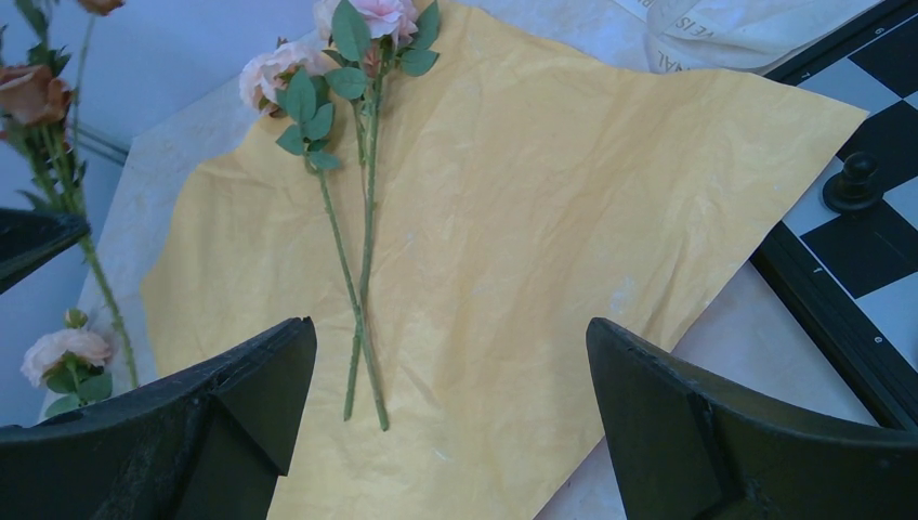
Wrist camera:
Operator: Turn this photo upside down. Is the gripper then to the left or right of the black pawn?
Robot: right
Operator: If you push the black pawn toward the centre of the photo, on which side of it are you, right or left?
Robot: right
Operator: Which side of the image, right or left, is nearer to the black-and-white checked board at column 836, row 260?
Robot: right
